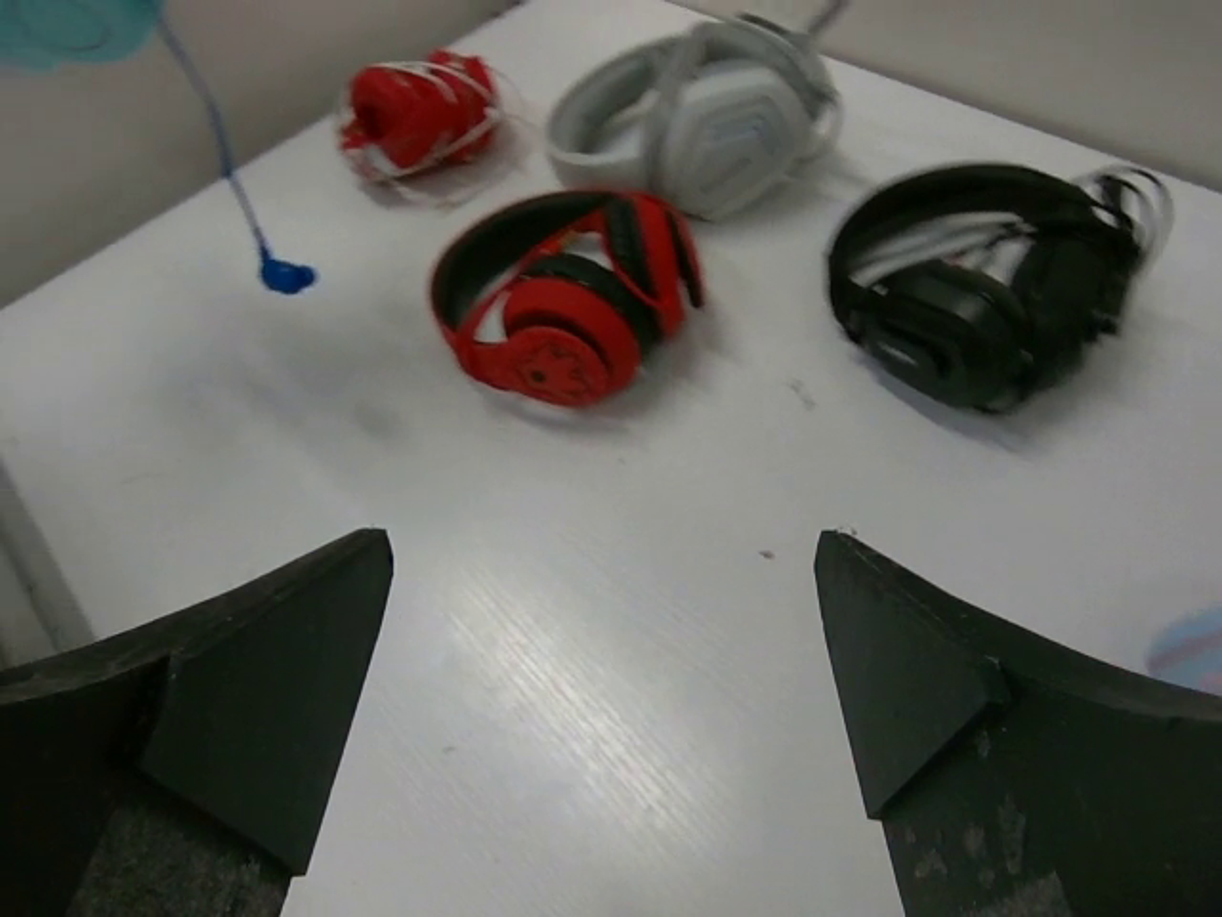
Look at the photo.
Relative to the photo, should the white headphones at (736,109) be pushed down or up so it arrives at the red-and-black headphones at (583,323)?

down

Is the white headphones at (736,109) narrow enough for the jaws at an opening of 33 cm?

yes

